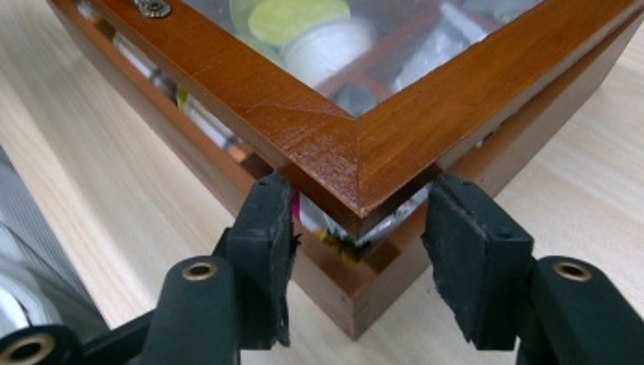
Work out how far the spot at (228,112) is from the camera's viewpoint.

10.4 centimeters.

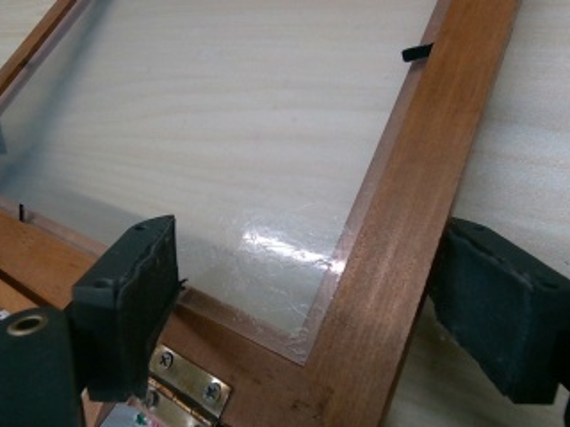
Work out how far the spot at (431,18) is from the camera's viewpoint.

14.2 centimeters.

